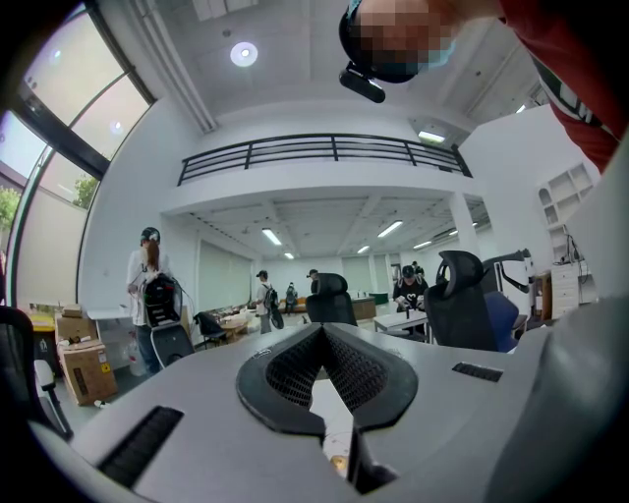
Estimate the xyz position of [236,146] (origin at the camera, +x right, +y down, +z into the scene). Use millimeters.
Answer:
(-1445, -1851, 2129)

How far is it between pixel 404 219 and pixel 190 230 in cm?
510.4

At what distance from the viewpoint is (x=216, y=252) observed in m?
3.527

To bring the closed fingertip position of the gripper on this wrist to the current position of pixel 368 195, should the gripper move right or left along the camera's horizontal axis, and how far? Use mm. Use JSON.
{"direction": "right", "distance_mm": 843}

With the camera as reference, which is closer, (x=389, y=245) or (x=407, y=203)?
(x=407, y=203)

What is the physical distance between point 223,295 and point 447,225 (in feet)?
23.828

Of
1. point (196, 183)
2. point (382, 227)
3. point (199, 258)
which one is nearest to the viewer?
point (196, 183)

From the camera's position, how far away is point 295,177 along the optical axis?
6.060 ft

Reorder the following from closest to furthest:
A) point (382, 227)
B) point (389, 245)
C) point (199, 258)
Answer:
point (199, 258)
point (382, 227)
point (389, 245)

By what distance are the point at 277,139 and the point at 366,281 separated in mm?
6265

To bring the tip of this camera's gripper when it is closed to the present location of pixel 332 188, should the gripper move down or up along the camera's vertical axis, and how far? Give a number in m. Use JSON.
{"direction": "up", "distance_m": 0.894}

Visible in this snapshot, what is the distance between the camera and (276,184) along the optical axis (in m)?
1.828

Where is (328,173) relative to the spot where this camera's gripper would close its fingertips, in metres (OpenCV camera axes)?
(0.145, -1.096, 1.754)

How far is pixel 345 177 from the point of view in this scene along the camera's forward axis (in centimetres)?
185.9

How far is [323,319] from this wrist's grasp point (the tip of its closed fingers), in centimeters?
79.8

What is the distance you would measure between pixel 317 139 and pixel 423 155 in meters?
2.029

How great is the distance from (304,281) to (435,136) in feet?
25.099

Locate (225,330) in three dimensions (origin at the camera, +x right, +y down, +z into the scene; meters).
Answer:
(-1.803, 1.579, 2.427)

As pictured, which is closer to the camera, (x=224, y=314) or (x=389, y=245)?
(x=224, y=314)

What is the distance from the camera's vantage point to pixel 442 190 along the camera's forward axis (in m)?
1.879

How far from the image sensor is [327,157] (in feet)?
7.146

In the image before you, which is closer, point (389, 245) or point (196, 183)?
point (196, 183)

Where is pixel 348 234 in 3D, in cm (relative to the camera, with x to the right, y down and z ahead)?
(90.8, -47.3, 426.8)

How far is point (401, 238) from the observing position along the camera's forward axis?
16.887ft

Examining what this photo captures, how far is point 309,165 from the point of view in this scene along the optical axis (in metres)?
1.878

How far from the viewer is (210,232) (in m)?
3.162

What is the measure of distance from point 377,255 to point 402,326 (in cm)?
556.4
